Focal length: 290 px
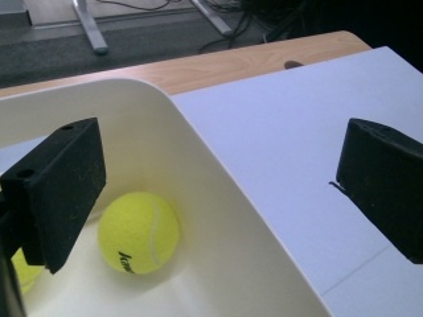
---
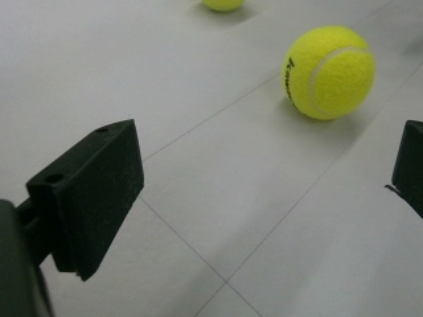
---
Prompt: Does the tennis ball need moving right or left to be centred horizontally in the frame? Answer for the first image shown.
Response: Right

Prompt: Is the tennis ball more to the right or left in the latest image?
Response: Right

